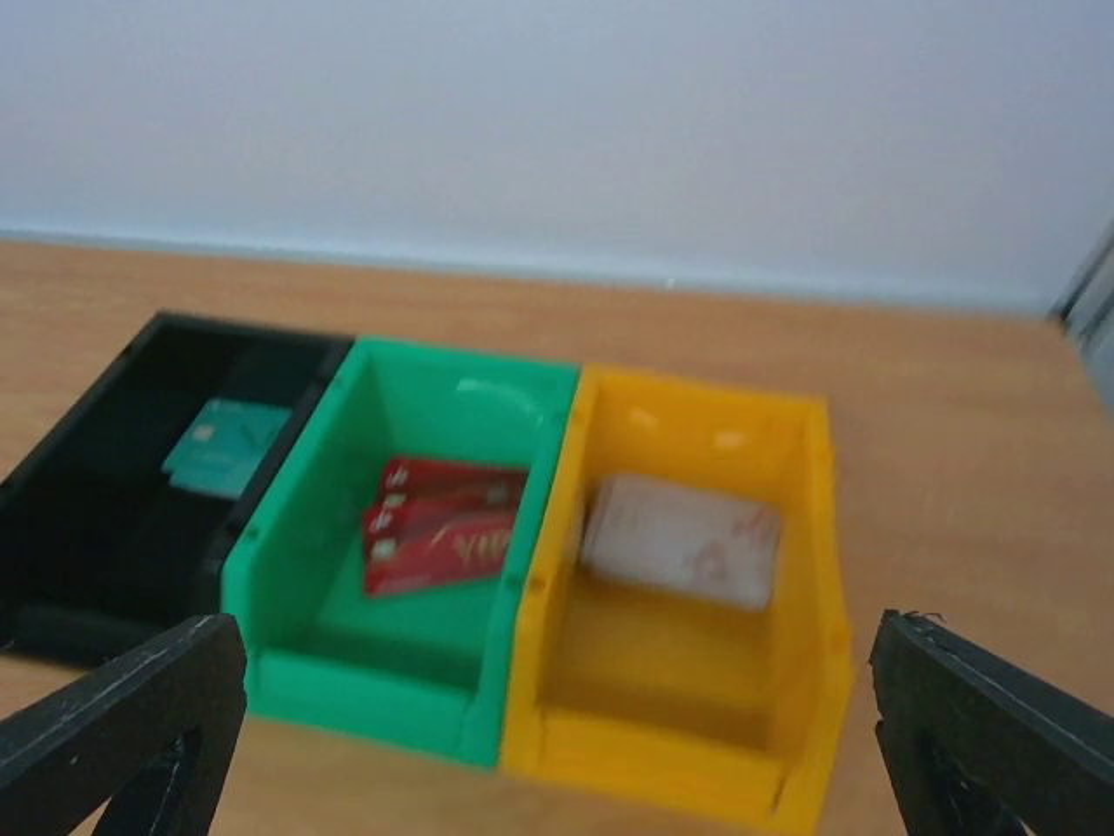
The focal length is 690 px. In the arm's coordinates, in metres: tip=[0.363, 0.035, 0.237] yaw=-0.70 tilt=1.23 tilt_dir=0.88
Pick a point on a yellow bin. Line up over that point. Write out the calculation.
Yellow bin: pixel (658, 697)
Spot straight below the gripper: below the image
Offset right in the image ~ 0.041 m
Offset up in the image ~ 0.083 m
Image right, in the arm's axes = (cos(yaw), sin(yaw)) = (cos(-0.70), sin(-0.70)) = (0.765, -0.644)
Image up, in the arm's axes = (-sin(yaw), cos(yaw)) = (0.644, 0.765)
Move = offset right * image right + offset up * image up = 0.041 * (0.765, -0.644) + 0.083 * (0.644, 0.765) = (0.085, 0.037) m
Goal = tip + move = (0.363, 0.035) + (0.085, 0.037) = (0.448, 0.072) m
Distance to move = sqrt(0.085**2 + 0.037**2) = 0.093 m
Lined up already (within 0.02 m)? 0.093 >= 0.02, so no
